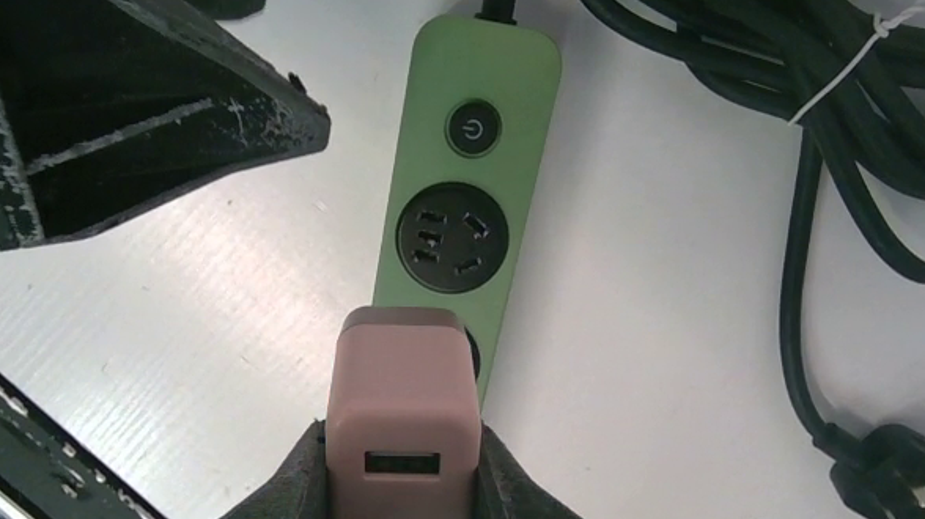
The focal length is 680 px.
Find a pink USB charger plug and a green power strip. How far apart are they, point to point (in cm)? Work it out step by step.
Pink USB charger plug: at (403, 404), depth ≈ 11.3 cm
Green power strip: at (486, 66), depth ≈ 20.4 cm
Gap across the image ≈ 9.9 cm
Depth gap = 20.4 - 11.3 = 9.1 cm
Distance = √(gap across the image² + depth gap²) = √(9.9² + 9.1²) = 13.4 cm
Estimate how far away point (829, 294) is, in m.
0.24
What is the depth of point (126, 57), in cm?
14.1
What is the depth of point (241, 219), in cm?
26.0
